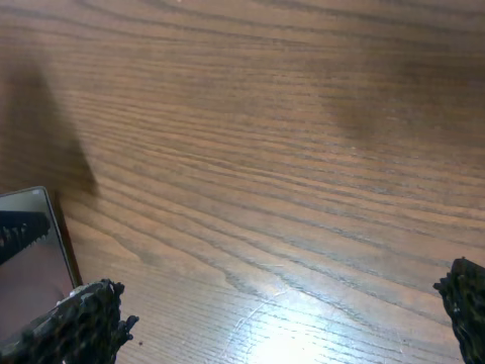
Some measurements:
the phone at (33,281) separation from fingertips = 27.5cm
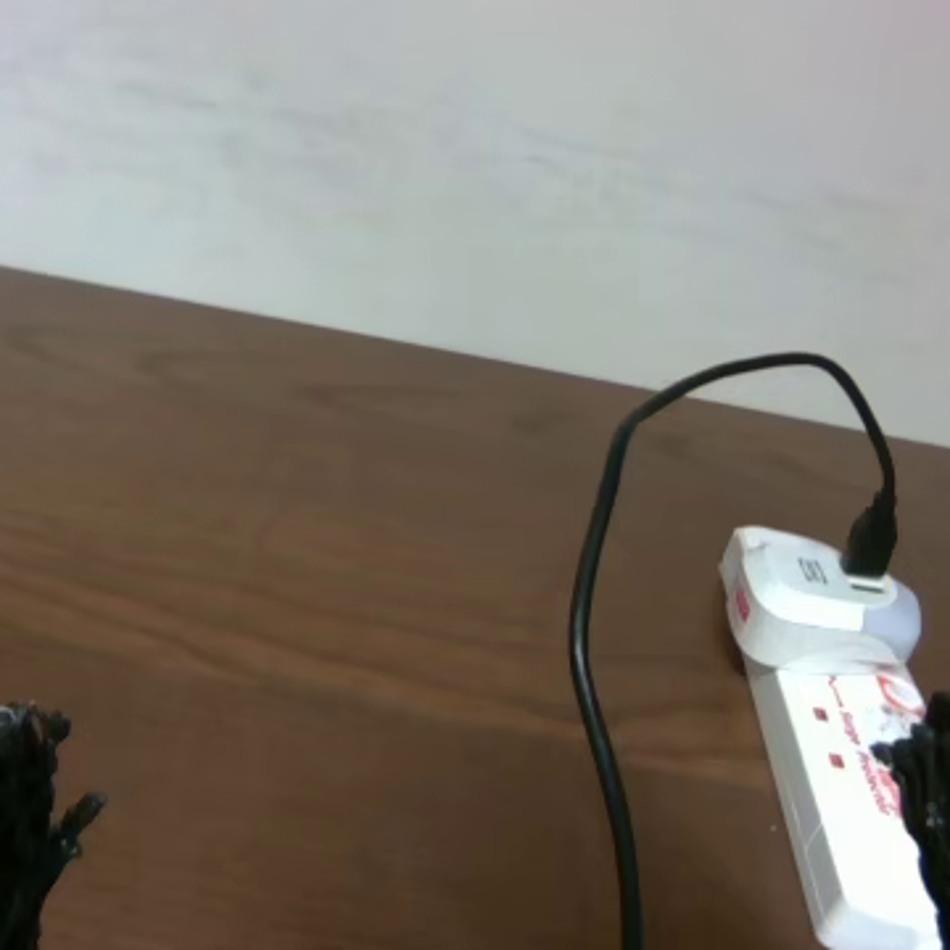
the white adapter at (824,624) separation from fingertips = 27.7cm
